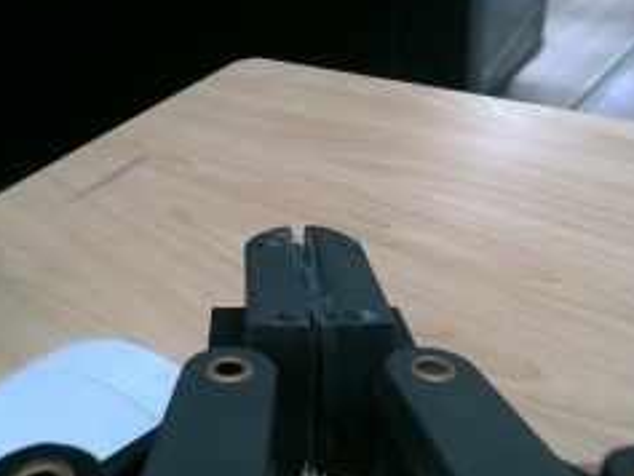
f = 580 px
The camera depth at pixel 271,108 is 525 millimeters.
As far as I can tell, pixel 140,338 is 318 millimeters from the camera.
The distance of pixel 271,108 from pixel 378,434 is about 469 millimeters.
The distance between the lens and pixel 378,434 is 82 millimeters.
Looking through the camera, pixel 25,324 is about 338 millimeters away.
Along the camera's viewing axis, pixel 632,20 is 2114 millimeters out.
Of pixel 1,223 and pixel 300,268, the more distant from the viewpoint is pixel 1,223.
A string stretched from pixel 25,324 to pixel 140,338 would measure 82 millimeters.
